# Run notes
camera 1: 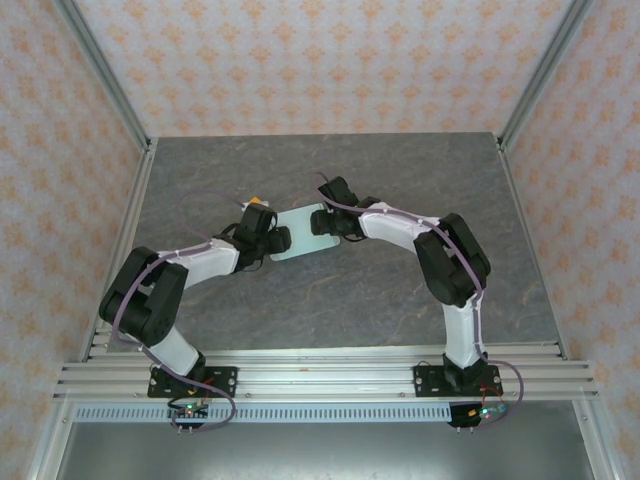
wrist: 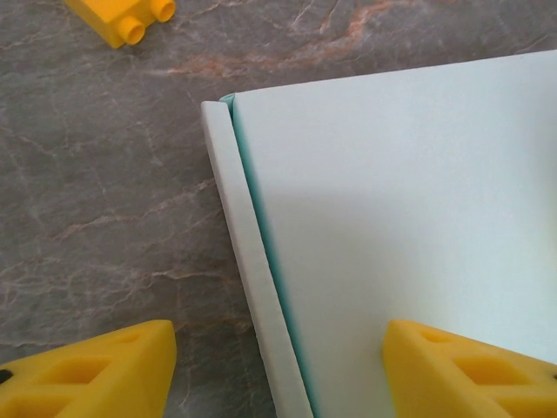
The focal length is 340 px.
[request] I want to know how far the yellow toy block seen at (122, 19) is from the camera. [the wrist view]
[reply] Around 12.3 cm.
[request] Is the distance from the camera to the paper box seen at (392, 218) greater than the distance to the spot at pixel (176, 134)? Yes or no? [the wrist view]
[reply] No.
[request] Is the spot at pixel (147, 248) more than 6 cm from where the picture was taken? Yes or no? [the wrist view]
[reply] Yes.
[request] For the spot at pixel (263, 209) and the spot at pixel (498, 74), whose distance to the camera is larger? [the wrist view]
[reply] Probably the spot at pixel (498, 74).
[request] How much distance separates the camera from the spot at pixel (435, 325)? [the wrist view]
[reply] I'd estimate 9.6 cm.
